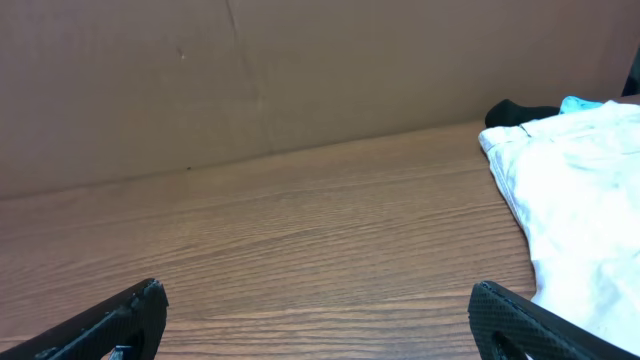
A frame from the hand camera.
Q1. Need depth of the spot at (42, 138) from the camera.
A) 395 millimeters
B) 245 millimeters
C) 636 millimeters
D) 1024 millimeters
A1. C

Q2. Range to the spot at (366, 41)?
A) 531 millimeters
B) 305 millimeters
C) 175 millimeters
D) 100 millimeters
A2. A

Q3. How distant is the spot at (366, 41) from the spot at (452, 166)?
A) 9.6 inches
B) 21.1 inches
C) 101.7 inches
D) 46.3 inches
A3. A

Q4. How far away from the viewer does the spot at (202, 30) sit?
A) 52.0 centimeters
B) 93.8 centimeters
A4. A

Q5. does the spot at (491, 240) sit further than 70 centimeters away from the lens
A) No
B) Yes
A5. A

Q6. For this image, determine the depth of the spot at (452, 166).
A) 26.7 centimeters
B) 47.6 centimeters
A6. B

